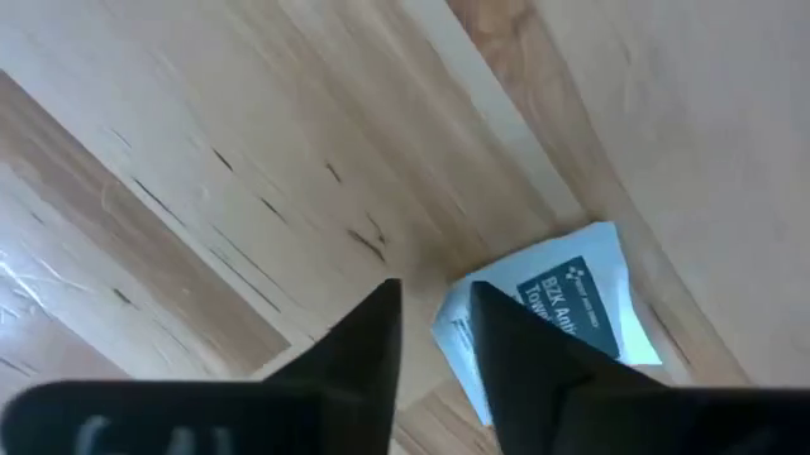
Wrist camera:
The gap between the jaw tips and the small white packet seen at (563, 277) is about 3.2 centimetres.
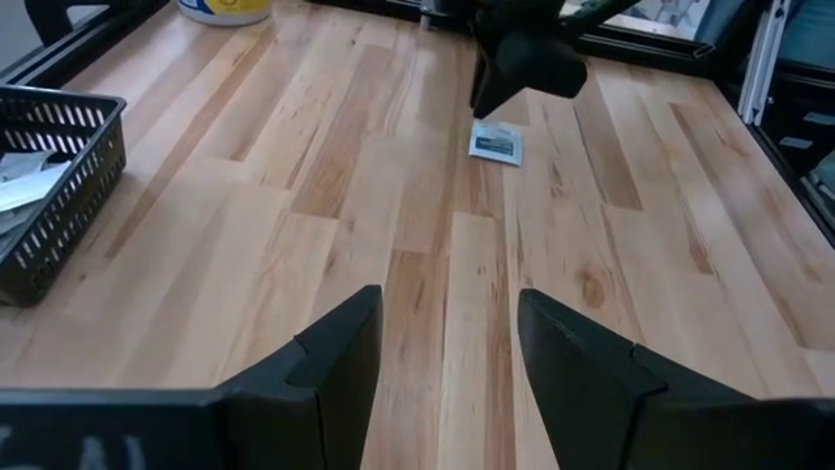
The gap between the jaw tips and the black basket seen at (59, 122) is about 35.0 centimetres.
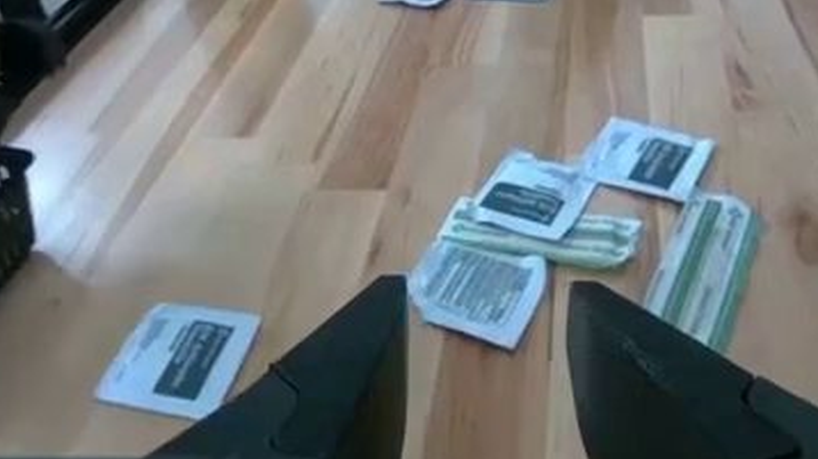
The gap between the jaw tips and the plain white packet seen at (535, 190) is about 26.6 centimetres.
